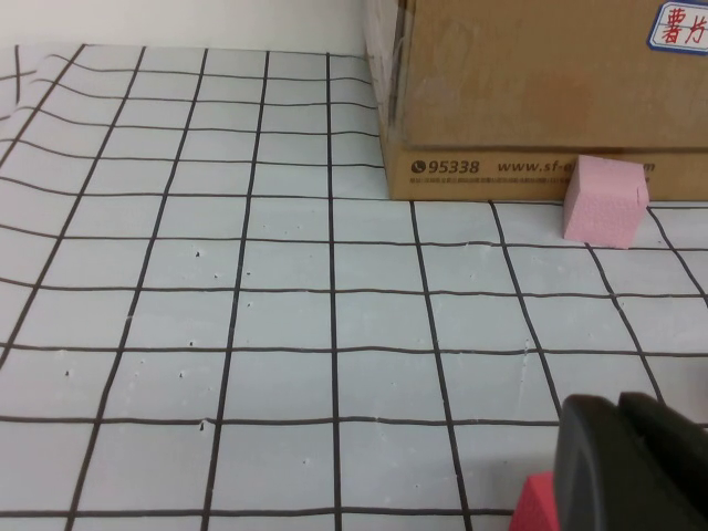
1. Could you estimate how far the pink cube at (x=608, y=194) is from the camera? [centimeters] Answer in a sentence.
The pink cube at (x=608, y=194) lies at roughly 37 centimeters from the camera.
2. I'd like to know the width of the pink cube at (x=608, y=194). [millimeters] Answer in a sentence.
The breadth of the pink cube at (x=608, y=194) is about 43 millimeters.
